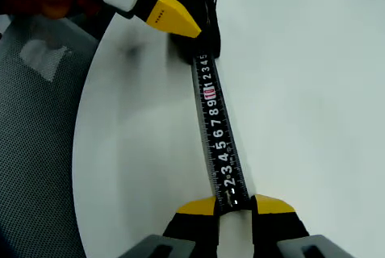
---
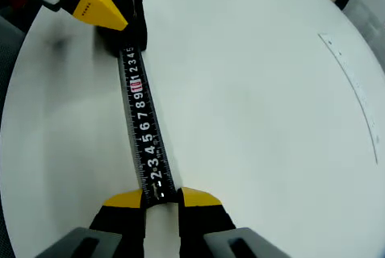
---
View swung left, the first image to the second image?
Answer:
No
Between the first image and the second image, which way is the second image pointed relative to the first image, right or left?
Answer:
Right
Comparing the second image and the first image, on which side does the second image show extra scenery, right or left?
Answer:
Right
